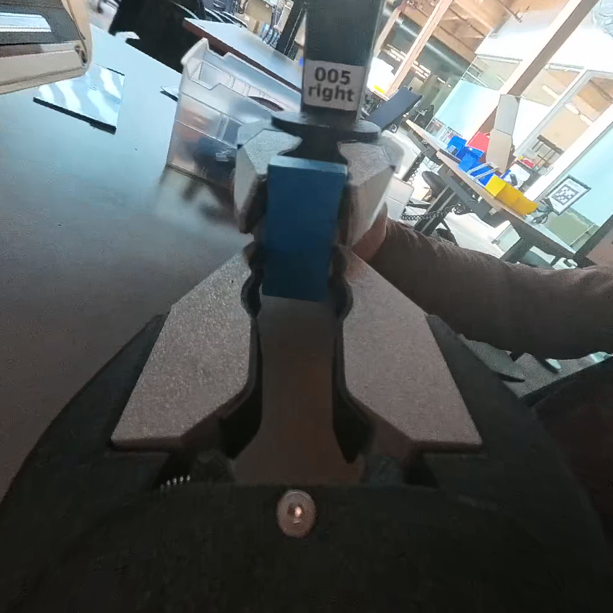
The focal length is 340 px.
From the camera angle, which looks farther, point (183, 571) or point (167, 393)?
point (167, 393)

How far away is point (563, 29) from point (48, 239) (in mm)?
5066

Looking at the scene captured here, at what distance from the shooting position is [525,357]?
100.89 inches

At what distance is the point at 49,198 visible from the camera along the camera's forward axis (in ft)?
0.769

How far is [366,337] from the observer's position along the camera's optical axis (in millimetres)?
89

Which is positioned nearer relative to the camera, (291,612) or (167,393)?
(291,612)

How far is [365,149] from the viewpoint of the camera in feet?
0.592

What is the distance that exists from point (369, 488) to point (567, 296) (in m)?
0.400

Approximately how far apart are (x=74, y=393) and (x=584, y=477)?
1.539 ft

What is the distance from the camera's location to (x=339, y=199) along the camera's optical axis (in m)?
0.125

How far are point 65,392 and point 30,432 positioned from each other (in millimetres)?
21

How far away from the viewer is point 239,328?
0.294 feet

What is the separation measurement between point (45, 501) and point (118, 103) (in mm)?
480

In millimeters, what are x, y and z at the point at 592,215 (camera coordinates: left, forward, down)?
(-3062, 3619, -1009)

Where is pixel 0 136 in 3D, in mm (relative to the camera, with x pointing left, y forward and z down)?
(246, 252, -138)

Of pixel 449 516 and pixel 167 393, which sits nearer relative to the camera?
pixel 449 516

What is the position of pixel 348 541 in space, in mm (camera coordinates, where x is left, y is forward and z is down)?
(-6, 50, 32)

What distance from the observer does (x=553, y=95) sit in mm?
4322

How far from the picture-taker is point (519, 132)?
4442mm

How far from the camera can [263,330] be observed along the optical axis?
0.256 metres

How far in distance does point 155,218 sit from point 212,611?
0.287m
